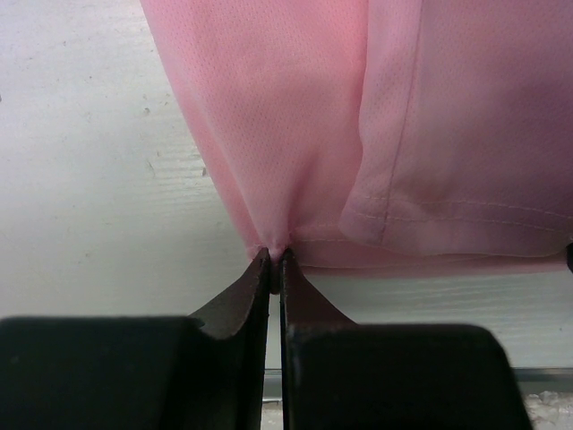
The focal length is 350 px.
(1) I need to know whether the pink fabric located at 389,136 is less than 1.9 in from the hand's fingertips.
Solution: no
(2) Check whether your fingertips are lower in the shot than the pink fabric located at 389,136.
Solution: yes
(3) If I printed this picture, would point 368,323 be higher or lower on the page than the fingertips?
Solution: lower
